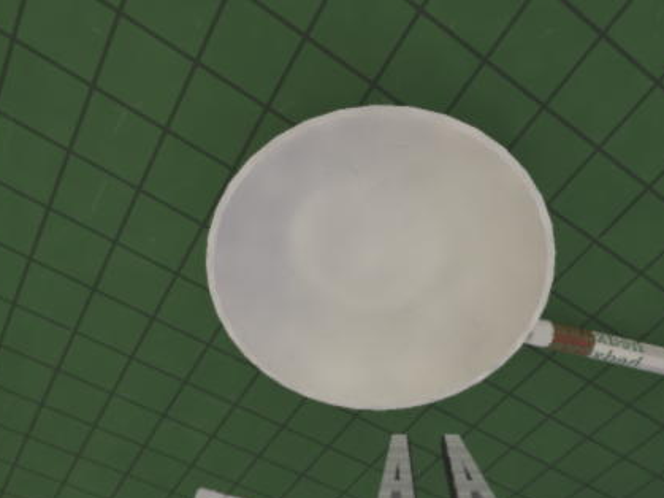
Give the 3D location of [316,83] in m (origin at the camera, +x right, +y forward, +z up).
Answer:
(-0.006, 0.204, 0.070)

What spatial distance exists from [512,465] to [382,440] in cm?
9.0

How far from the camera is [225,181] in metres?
0.227

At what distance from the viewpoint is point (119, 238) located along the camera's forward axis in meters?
0.244

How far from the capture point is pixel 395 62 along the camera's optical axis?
19.9 centimetres

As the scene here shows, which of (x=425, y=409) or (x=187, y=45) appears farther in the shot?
(x=425, y=409)

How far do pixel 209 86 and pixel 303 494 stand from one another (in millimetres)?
270

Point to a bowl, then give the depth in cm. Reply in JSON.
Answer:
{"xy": [381, 257], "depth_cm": 23.5}

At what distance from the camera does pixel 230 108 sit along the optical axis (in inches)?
8.33

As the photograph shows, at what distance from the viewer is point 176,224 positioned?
238 millimetres

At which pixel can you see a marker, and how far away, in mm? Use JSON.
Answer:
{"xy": [617, 351], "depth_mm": 241}

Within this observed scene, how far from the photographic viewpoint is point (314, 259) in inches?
9.36

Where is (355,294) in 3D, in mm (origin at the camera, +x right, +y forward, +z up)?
(13, 246, -24)

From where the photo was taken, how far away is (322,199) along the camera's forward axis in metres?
0.223

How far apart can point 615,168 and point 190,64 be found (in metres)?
0.194

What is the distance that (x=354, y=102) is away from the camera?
207mm

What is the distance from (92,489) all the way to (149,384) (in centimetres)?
11.5
